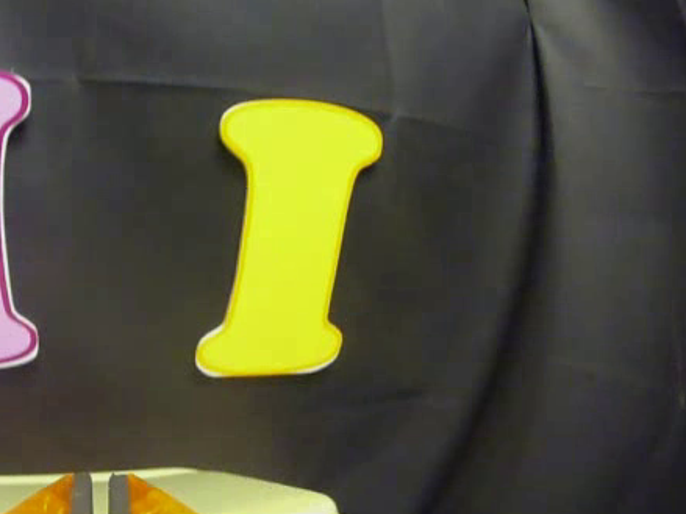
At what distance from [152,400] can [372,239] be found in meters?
0.29

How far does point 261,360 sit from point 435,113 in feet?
1.16

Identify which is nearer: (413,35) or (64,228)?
(64,228)

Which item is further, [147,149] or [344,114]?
[344,114]

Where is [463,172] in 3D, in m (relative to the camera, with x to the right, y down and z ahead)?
(0.148, -0.105, 0.571)

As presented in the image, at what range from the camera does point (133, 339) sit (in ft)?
1.44

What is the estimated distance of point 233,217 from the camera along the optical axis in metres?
0.45

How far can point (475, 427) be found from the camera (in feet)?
2.18

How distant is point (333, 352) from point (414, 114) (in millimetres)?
298

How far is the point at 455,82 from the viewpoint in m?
0.55

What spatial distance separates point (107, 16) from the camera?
0.36 metres

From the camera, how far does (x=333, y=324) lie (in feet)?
1.76

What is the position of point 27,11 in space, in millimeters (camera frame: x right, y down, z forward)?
(-246, -255, 328)

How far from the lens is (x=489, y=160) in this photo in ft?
1.94

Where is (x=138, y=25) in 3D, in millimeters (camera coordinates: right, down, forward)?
(-159, -237, 378)

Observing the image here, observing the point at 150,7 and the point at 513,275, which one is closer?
the point at 150,7

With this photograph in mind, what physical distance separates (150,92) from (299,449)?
18.86 inches

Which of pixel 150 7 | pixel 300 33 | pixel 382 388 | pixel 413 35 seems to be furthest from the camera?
pixel 382 388

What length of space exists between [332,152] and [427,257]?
0.18m

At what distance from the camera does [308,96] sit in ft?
1.52

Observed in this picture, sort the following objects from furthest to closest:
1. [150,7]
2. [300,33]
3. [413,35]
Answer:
[413,35] > [300,33] > [150,7]

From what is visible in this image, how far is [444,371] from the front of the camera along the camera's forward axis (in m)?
0.63

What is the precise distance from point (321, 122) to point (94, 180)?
22.0 cm
